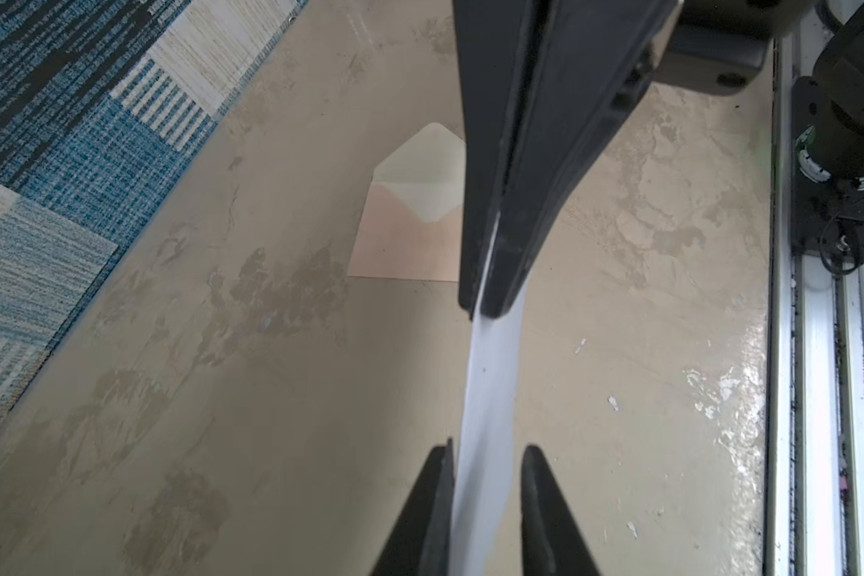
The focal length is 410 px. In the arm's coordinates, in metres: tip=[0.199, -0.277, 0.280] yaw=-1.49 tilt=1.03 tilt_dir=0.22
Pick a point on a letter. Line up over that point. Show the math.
Letter: at (487, 374)
Where the gripper would land: (488, 473)
Offset right in the picture ≈ 0.003 m
Offset up in the picture ≈ 0.019 m
Picture right, in the arm's axes = (cos(yaw), sin(yaw)) = (cos(-1.49), sin(-1.49)) = (0.081, -0.997)
Picture up, in the arm's axes = (-sin(yaw), cos(yaw)) = (0.997, 0.081)
Move = offset right · picture right + offset up · picture up = 0.003 · (0.081, -0.997) + 0.019 · (0.997, 0.081) = (0.019, -0.001) m
Goal = tip + move = (0.199, -0.277) + (0.019, -0.001) = (0.218, -0.278) m
Distance to move = √(0.019² + (-0.001)²) = 0.019 m
Lined up already (within 0.02 m)? 0.019 < 0.02, so yes
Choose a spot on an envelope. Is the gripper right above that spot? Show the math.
Envelope: at (404, 239)
Where the gripper would land: (488, 473)
Offset right in the picture ≈ -0.143 m
Offset up in the picture ≈ 0.223 m
Picture right, in the arm's axes = (cos(yaw), sin(yaw)) = (cos(-1.49), sin(-1.49)) = (0.081, -0.997)
Picture up, in the arm's axes = (-sin(yaw), cos(yaw)) = (0.997, 0.081)
Move = offset right · picture right + offset up · picture up = -0.143 · (0.081, -0.997) + 0.223 · (0.997, 0.081) = (0.211, 0.161) m
Goal = tip + move = (0.199, -0.277) + (0.211, 0.161) = (0.410, -0.116) m
Distance to move = √(0.211² + 0.161²) = 0.265 m
Lined up (within 0.02 m)? 0.265 ≥ 0.02, so no
